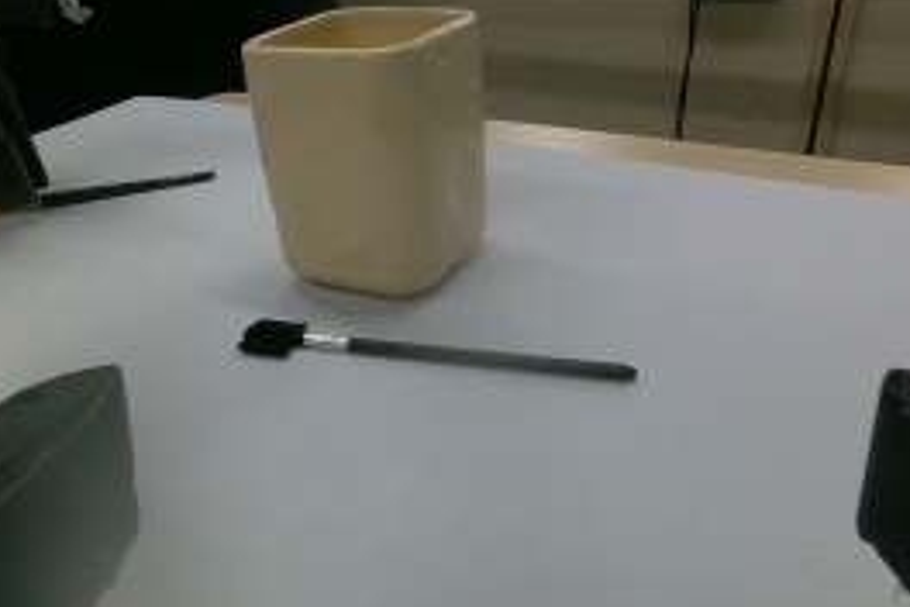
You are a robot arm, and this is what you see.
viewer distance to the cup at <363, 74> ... 0.28 metres.
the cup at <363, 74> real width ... 0.10 metres.
